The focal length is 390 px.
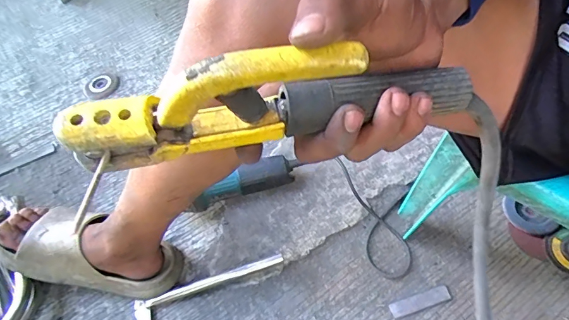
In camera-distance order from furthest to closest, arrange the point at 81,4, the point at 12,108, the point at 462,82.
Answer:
the point at 81,4 → the point at 12,108 → the point at 462,82

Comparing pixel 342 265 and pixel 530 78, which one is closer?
pixel 530 78

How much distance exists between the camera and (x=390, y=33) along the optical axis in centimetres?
22.8

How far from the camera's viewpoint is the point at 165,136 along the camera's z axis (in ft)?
0.762

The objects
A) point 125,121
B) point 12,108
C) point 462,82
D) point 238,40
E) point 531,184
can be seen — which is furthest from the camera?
point 12,108

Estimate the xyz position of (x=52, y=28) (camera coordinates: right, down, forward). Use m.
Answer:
(-0.618, -0.351, 1.049)

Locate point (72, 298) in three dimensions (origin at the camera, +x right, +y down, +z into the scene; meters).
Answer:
(-0.360, 0.234, 0.669)

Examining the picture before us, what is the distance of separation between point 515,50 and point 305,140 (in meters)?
0.218

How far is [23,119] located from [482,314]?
965mm

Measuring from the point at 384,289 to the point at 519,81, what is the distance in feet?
1.356

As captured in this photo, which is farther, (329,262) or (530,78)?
(329,262)

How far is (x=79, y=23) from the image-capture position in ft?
3.446

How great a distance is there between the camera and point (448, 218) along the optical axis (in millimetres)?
700

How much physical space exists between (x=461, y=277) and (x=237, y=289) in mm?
371

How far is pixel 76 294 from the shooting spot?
0.673 metres

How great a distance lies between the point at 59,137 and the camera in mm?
214

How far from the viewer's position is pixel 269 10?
0.998 feet

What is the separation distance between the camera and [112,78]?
934mm

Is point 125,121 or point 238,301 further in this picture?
point 238,301

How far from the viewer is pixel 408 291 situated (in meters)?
0.642

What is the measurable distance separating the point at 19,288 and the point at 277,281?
15.96 inches

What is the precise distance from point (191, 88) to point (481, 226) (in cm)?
29.7

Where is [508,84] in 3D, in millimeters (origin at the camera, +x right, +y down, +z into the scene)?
(200, -67, 352)
